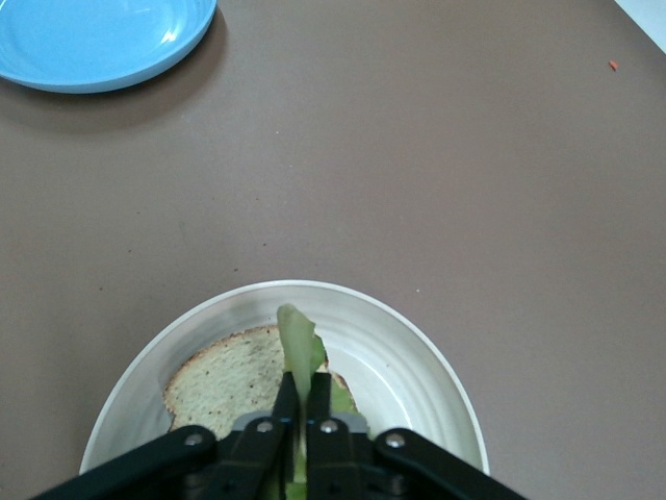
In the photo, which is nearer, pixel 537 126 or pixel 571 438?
pixel 571 438

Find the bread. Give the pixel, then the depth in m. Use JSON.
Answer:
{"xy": [221, 386], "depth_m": 0.202}

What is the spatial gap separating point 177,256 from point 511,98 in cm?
29.9

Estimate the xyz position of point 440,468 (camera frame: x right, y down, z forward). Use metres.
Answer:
(0.026, 0.053, 0.098)

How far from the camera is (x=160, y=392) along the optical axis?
8.38 inches

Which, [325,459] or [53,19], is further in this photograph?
[53,19]

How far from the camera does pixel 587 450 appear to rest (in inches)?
9.33

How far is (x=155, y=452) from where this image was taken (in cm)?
10.5

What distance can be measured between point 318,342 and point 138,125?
0.775 ft

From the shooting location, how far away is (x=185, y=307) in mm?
248

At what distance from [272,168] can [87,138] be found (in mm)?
136

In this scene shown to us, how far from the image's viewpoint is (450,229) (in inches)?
11.31

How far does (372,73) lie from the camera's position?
0.340 metres

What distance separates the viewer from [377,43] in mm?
354

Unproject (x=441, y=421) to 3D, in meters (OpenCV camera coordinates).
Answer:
(0.059, 0.094, 0.222)

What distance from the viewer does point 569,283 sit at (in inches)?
11.00

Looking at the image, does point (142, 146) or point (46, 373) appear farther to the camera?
point (142, 146)

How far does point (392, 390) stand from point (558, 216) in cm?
18.5

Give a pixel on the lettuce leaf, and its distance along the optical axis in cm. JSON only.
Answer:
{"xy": [297, 342], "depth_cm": 15.5}
